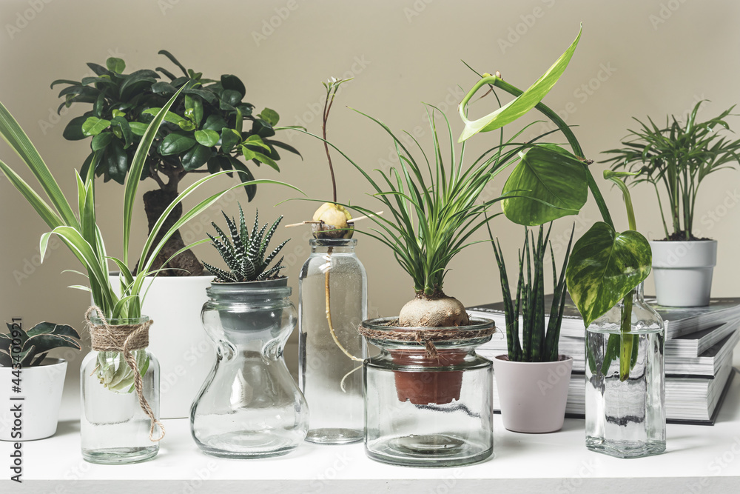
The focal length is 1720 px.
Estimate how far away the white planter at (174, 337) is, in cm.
220.1
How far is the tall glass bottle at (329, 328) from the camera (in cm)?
211.8
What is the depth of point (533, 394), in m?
2.120
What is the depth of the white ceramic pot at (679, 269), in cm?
235.6
